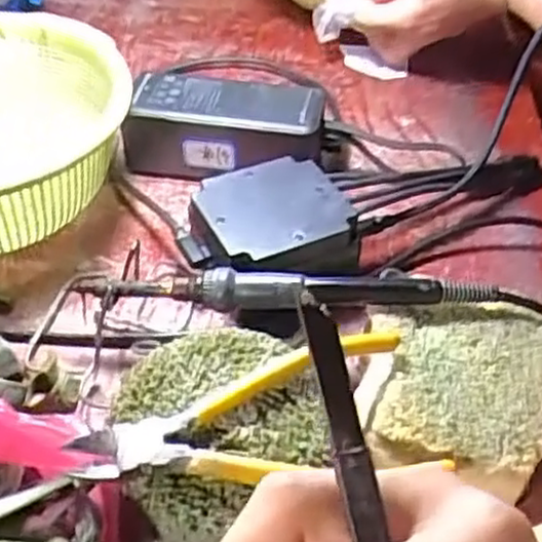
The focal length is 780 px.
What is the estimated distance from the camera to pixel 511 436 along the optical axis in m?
0.335

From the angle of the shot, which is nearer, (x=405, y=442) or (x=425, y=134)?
(x=405, y=442)

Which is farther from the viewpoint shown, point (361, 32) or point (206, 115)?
point (361, 32)

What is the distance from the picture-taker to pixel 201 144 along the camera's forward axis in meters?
0.508

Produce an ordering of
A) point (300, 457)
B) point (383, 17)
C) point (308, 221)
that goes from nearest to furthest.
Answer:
point (300, 457)
point (308, 221)
point (383, 17)

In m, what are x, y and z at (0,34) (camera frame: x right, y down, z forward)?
(-0.181, -0.158, 0.527)

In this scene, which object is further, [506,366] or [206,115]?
[206,115]

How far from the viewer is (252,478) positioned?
1.014ft

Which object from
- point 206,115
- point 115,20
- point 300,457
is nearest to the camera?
point 300,457

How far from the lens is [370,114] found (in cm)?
58.6

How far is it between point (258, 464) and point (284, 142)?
23.9 centimetres

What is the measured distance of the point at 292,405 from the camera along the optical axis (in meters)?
0.343

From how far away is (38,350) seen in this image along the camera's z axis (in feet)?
1.390

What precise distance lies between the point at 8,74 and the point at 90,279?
179mm

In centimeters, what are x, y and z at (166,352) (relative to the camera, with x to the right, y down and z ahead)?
(-4.8, 3.7, 35.7)

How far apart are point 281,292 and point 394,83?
0.972 feet

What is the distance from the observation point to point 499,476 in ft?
1.080

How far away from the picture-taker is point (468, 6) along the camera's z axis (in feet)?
1.801

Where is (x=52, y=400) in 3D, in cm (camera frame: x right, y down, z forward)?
(-10.8, 6.4, 38.6)

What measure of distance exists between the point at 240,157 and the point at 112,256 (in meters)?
0.105

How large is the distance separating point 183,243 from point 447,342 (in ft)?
0.538

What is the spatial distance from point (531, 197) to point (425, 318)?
17.0cm

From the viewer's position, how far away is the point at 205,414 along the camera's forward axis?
1.067 ft
